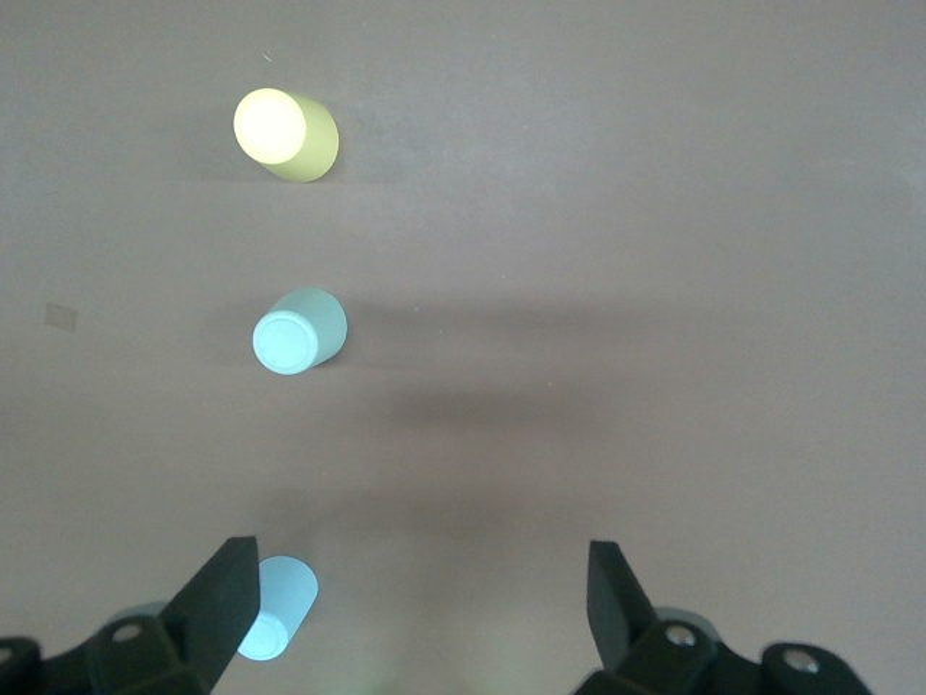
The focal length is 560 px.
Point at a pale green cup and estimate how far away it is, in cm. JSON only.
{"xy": [297, 332], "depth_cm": 47.2}
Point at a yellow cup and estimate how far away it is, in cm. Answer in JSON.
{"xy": [285, 135], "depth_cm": 43.6}
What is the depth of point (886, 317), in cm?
56.0
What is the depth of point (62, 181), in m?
0.521
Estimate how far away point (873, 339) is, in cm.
56.5
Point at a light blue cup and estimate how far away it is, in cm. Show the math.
Location: (277, 608)
Endpoints: (267, 661), (294, 557)
Apparent size = sqrt((294 - 267)^2 + (661 - 557)^2) = 107 px
Physical size: about 11.0 cm
Depth = focal length * physical size / apparent size = 560 * 11.0 / 107 = 57.6 cm
